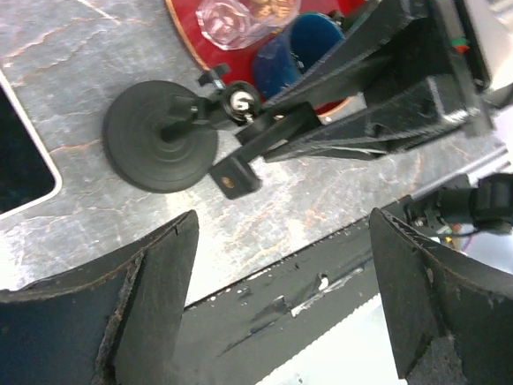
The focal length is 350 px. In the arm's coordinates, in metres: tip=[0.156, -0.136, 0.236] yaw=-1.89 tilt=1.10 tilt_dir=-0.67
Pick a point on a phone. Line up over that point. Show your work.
Phone: pixel (18, 160)
Spot straight below the gripper: (156, 216)
Offset right in the image ≈ -0.112 m
Offset up in the image ≈ 0.045 m
Image right, in the arm's axes = (cos(yaw), sin(yaw)) = (cos(-1.89), sin(-1.89)) = (-0.314, -0.949)
Image up, in the arm's axes = (-sin(yaw), cos(yaw)) = (0.949, -0.314)
Move = offset right × image right + offset up × image up = -0.112 × (-0.314, -0.949) + 0.045 × (0.949, -0.314) = (0.078, 0.092) m
Goal = tip + move = (0.156, -0.136) + (0.078, 0.092) = (0.234, -0.044) m
Distance to move = √(0.078² + 0.092²) = 0.121 m
Lined up before the move (within 0.02 m)? 0.121 ≥ 0.02, so no
